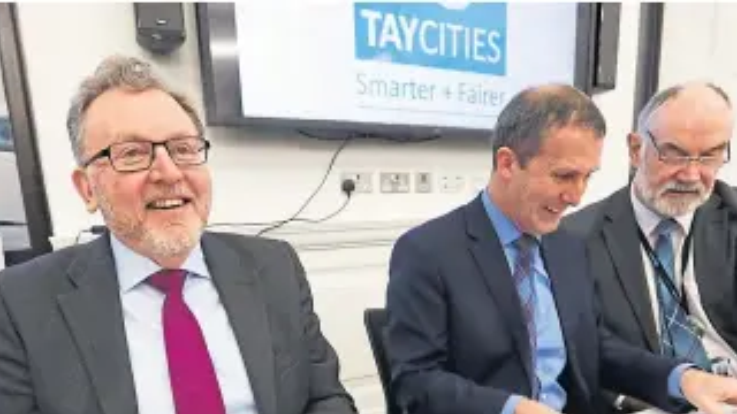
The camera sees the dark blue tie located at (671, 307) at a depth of 114cm.
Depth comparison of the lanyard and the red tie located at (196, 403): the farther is the lanyard.
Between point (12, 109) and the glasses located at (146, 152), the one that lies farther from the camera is point (12, 109).
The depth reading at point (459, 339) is 101cm.
